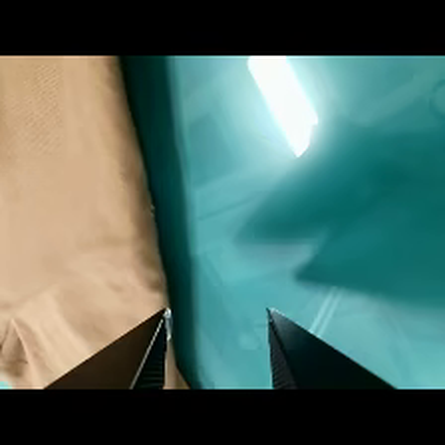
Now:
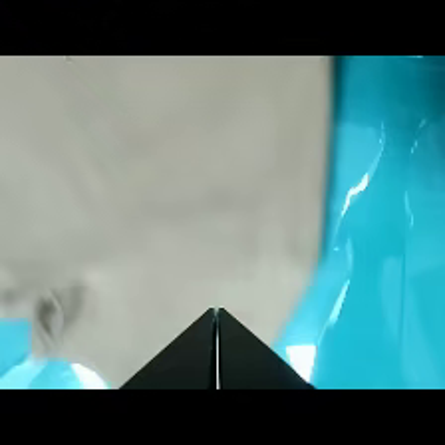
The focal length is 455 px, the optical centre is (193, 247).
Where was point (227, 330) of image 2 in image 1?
on the gripper
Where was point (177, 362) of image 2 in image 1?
on the gripper
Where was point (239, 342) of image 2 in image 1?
on the gripper
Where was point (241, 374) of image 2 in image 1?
on the gripper
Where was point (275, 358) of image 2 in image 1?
on the gripper
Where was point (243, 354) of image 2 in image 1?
on the gripper
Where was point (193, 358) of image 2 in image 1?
on the gripper
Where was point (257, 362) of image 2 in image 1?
on the gripper
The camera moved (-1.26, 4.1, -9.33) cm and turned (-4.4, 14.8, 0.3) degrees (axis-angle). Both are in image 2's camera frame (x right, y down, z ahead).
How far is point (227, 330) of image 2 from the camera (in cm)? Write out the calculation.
Same point in image 1: it moves with the camera, so can't triangulate
Depth: about 14.4 cm
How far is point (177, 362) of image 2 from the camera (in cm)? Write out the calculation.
Same point in image 1: it moves with the camera, so can't triangulate
Depth: about 12.0 cm
